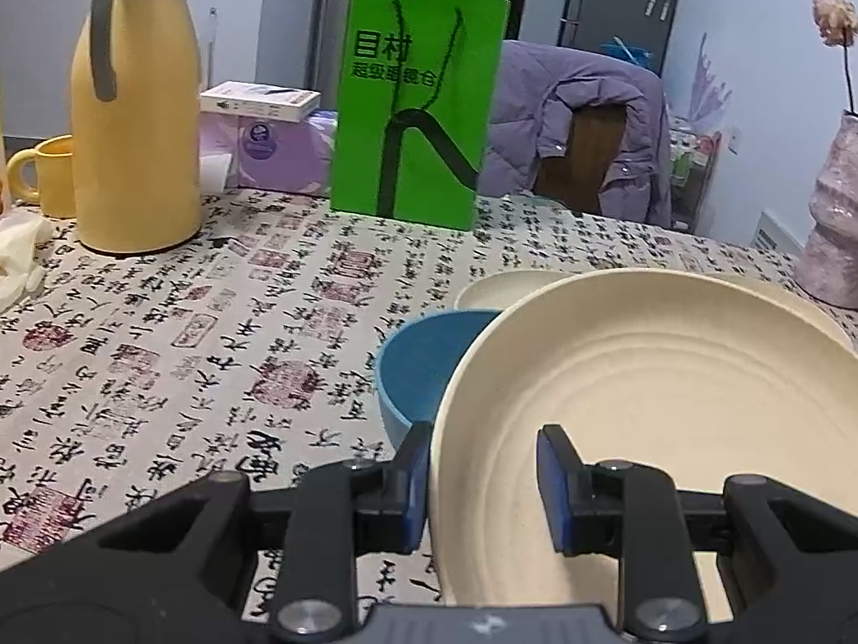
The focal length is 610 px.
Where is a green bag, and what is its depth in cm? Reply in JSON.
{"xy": [422, 50], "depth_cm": 65.0}
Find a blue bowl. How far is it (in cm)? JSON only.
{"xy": [422, 354], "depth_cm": 39.2}
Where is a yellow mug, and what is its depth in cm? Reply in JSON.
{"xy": [54, 194], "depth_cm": 58.0}
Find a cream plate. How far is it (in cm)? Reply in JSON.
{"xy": [691, 376], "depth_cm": 20.6}
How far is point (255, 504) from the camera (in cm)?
9.7
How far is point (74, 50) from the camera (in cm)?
259.3
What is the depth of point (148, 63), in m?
0.476
